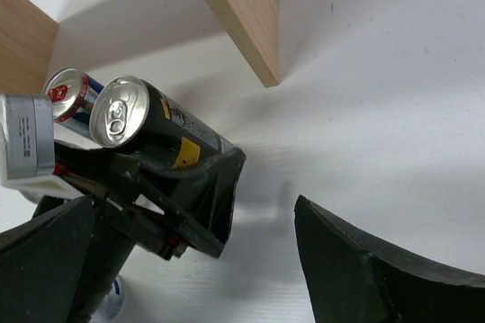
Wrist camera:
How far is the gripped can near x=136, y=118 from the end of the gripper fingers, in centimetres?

Approx. 10.5 cm

